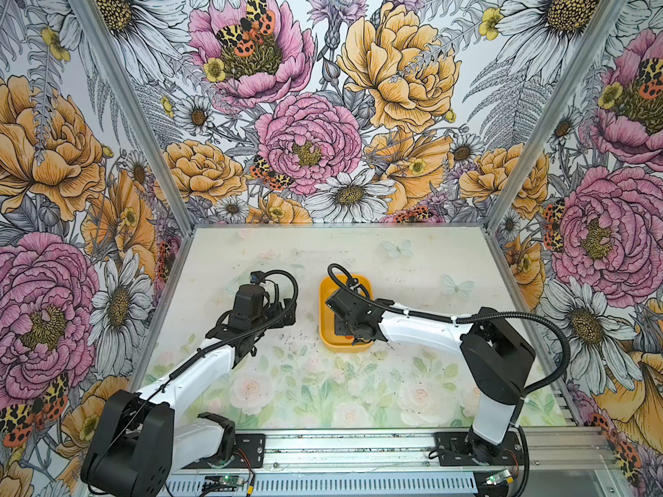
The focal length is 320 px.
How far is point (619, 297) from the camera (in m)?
0.738
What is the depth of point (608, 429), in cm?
76.7
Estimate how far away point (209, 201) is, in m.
1.196
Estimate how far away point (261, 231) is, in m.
1.233
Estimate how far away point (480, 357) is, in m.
0.467
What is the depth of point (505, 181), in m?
1.134
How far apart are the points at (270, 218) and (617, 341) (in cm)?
110.2
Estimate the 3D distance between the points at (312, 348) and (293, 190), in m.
0.561
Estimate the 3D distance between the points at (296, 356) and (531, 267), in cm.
81.3
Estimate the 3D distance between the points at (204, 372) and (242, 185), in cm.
75.7
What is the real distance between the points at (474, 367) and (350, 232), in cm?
80.2
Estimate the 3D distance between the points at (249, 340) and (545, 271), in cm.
90.6
